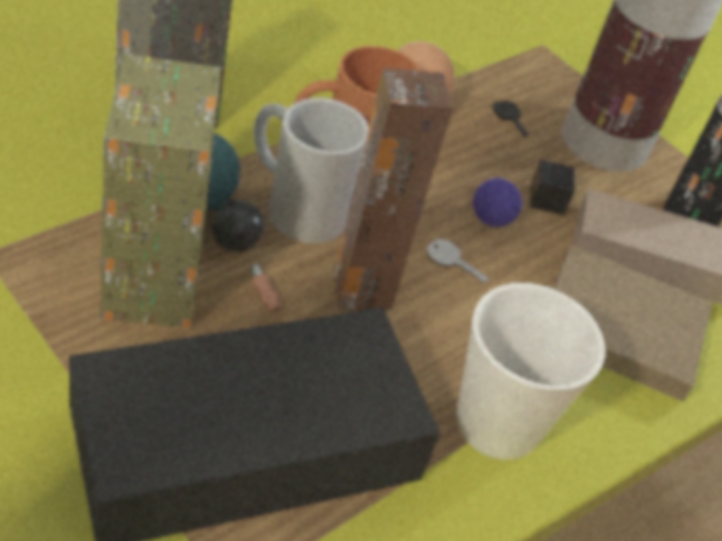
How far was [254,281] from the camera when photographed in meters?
0.831

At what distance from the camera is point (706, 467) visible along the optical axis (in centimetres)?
160.6

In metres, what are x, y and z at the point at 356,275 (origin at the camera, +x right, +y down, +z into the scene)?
(-0.003, 0.004, 0.811)

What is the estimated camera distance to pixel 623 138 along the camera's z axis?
3.248 ft

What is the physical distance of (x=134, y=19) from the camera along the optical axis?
81.1cm

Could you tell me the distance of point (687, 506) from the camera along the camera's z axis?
61.08 inches

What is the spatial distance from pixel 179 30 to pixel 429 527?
0.418 meters

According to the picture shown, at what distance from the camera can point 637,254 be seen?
0.905 m

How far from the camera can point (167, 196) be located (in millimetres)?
701

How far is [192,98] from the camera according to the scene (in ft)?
2.311

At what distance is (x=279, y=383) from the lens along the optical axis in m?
0.707

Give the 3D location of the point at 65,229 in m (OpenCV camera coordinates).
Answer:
(-0.231, -0.032, 0.843)

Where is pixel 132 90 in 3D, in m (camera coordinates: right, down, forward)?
(-0.150, -0.118, 0.699)
